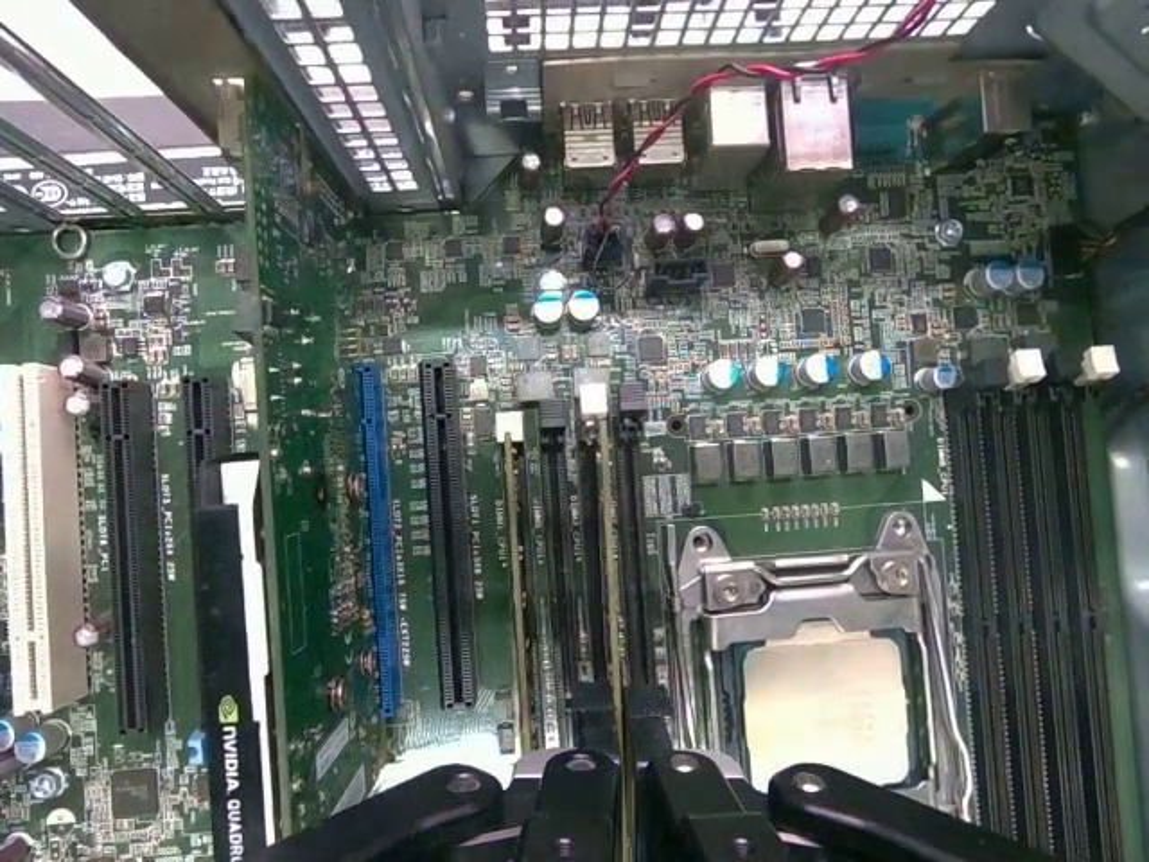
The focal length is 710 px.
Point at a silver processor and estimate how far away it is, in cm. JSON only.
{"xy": [830, 704], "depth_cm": 18.7}
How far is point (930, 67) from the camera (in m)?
0.174
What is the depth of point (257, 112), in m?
0.125
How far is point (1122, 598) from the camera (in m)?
0.199
